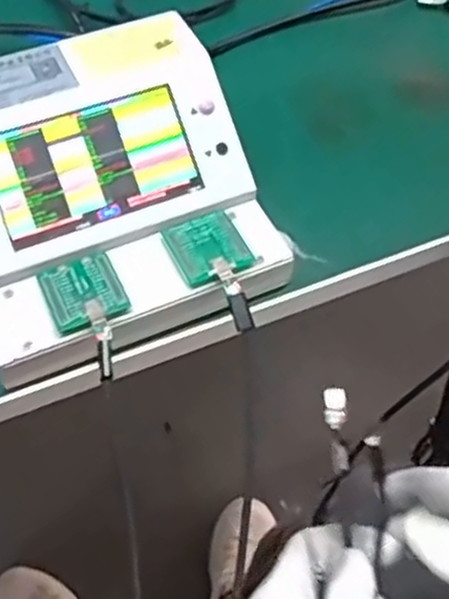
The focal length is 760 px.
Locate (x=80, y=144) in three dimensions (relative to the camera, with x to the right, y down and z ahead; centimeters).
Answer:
(-7.9, -8.5, 40.6)

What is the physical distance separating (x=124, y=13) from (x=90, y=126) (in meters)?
0.204

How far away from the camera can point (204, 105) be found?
42.3cm

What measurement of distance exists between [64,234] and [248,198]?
0.106 m

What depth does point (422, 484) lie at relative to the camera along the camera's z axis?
424mm

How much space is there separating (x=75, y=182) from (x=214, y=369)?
2.700 feet

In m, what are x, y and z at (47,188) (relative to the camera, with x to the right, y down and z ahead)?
(-0.096, -0.060, 0.402)

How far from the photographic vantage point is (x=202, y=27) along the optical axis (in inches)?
22.81

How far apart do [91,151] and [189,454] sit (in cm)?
83.7

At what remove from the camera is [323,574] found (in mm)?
381

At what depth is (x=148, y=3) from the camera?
0.576 metres

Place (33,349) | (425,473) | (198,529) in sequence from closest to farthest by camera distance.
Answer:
(33,349) → (425,473) → (198,529)

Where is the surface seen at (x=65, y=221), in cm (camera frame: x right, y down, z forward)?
(-8.6, -4.2, 40.3)

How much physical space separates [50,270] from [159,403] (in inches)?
31.59

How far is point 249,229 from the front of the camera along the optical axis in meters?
0.424

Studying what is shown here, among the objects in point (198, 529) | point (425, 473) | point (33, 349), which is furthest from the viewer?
point (198, 529)

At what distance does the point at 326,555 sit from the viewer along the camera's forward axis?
385 mm

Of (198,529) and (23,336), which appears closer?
(23,336)

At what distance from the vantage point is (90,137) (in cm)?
40.7

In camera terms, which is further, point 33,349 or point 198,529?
point 198,529

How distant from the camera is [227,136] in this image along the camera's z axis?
427mm

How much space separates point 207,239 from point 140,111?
82 mm
